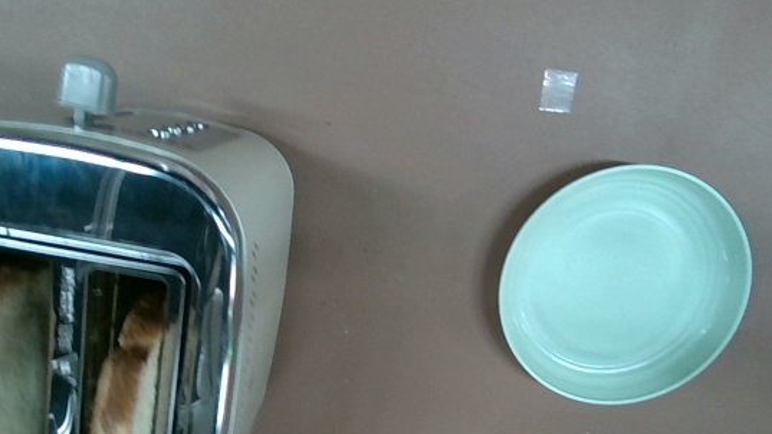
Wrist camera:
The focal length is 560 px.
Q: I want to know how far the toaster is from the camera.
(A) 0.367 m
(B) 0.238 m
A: (B)
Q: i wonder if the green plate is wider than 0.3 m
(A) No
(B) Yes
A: (A)
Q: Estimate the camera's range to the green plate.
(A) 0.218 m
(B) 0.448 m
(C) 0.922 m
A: (B)
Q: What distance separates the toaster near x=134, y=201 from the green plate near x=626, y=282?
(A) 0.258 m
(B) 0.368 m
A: (B)
